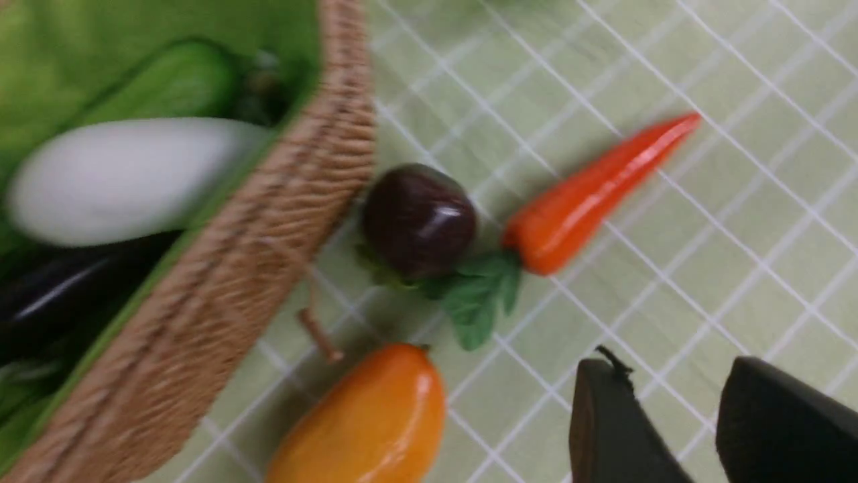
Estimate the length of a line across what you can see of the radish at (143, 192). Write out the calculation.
Real size ≈ 5.2 cm
Edges: (132, 119), (150, 233)
Size in the image = sqrt((150 - 132)^2 + (233 - 119)^2) = 115 px
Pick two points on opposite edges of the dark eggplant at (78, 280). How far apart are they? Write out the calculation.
Real size ≈ 3.3 cm
Edges: (60, 252), (97, 309)
Size in the image = sqrt((97 - 60)^2 + (309 - 252)^2) = 68 px
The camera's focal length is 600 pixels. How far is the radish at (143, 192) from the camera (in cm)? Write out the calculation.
Distance from the camera = focal length * real size / size in the image = 600 * 5.2 / 115 = 27.1 cm
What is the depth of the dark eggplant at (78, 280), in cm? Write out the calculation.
Distance from the camera = focal length * real size / size in the image = 600 * 3.3 / 68 = 29.1 cm
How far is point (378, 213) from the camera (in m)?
0.32
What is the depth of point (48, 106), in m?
0.29
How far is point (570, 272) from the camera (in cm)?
36.7
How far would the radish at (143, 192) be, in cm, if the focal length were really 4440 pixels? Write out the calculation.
Distance from the camera = focal length * real size / size in the image = 4440 * 5.2 / 115 = 200.8 cm
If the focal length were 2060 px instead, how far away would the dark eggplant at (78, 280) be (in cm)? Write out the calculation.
Distance from the camera = focal length * real size / size in the image = 2060 * 3.3 / 68 = 100.0 cm
